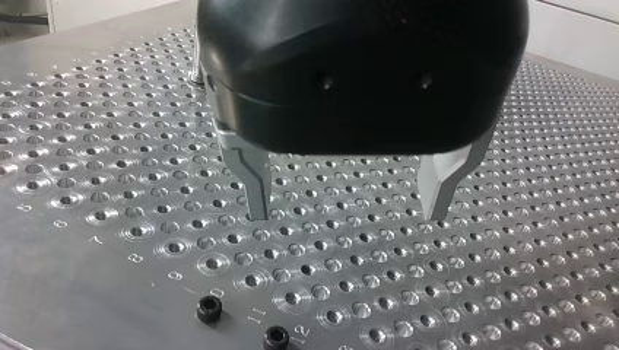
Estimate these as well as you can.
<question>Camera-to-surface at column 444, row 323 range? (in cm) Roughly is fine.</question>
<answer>From the lens, the surface at column 444, row 323 is about 21 centimeters away.</answer>
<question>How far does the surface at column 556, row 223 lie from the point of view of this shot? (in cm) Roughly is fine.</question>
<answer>The z-distance from the camera to the surface at column 556, row 223 is 30 centimeters.</answer>
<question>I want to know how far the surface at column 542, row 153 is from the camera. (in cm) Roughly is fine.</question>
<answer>Seen from the camera, the surface at column 542, row 153 lies at a depth of 39 centimeters.</answer>
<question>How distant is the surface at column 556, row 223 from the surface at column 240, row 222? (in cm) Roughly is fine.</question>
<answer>The Euclidean distance from the surface at column 240, row 222 to the surface at column 556, row 223 measures 21 centimeters.</answer>
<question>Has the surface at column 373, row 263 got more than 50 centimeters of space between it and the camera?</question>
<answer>No</answer>
